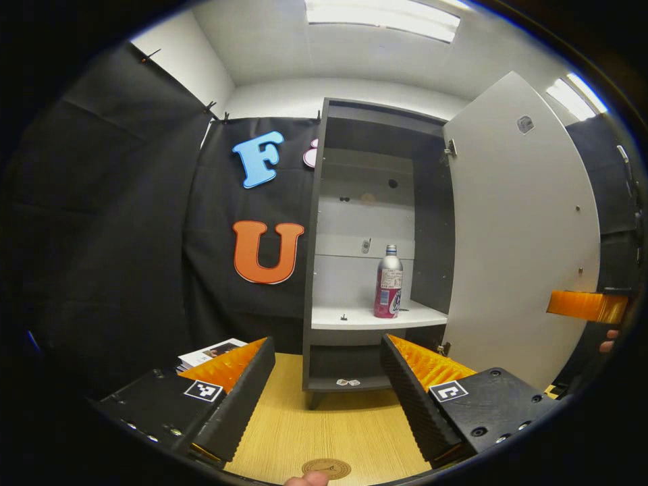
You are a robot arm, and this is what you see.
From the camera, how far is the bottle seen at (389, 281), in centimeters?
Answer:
Its depth is about 46.9 centimeters.
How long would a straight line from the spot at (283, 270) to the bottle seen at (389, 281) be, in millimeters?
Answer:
The distance is about 500 millimeters.
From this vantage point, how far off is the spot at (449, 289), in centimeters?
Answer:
Close to 46.0 centimeters.
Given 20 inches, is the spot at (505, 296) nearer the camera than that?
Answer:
Yes.
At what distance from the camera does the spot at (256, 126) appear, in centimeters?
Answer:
101.0 centimeters.
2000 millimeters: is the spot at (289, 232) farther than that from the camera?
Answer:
No.
